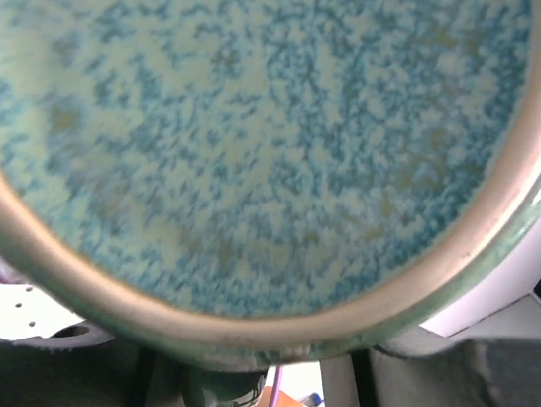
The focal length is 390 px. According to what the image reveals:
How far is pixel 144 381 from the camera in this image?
0.073 metres

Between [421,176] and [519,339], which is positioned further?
[421,176]

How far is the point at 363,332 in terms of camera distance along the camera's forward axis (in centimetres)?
5.6

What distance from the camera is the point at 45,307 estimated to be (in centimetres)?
38.1

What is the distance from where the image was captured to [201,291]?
58 mm

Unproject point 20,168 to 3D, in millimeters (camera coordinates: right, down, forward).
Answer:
(-35, -5, 55)

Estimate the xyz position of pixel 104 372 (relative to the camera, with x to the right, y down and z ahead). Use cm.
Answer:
(-2.4, 2.5, 5.7)

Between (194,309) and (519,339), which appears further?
(194,309)

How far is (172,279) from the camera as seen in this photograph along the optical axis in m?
0.058

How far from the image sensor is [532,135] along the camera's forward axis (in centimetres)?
5.2

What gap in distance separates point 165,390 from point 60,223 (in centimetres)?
5.0

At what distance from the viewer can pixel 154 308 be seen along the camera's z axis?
57 millimetres

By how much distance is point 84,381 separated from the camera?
2.03 inches

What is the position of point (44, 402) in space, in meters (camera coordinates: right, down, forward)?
(-0.028, 0.025, 0.048)

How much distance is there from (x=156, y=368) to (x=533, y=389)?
70 mm

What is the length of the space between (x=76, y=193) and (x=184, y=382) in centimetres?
6.3

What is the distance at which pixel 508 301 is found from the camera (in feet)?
8.432

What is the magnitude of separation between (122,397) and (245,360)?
23 millimetres

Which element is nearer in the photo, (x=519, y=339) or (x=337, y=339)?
(x=519, y=339)
